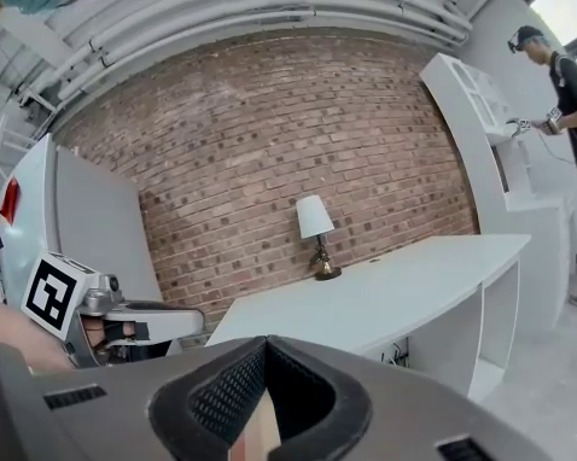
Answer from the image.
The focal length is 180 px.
What is the distance between the camera and the spot at pixel column 350, row 197, in cm?
Answer: 101.0
Is the camera more than 60cm away from the spot at pixel column 338, row 153?
Answer: yes
The spot at pixel column 344, row 299 — depth, in cm?
Answer: 57.5
Determine the distance from the spot at pixel column 208, row 157 to the spot at pixel column 243, row 284. In cm, please.
Answer: 73.0
Estimate the distance between the camera and the spot at pixel column 285, row 231. In cm, please.
Answer: 95.6
Distance from the spot at pixel column 344, row 299 to the spot at pixel column 155, row 235, in cm?
Answer: 100.9
Determine whether the spot at pixel column 243, row 284 is located at a distance greater than 40cm from the camera.
Answer: yes
Along the viewing direction, how far away is the spot at pixel column 155, row 235, in cm?
Answer: 87.5
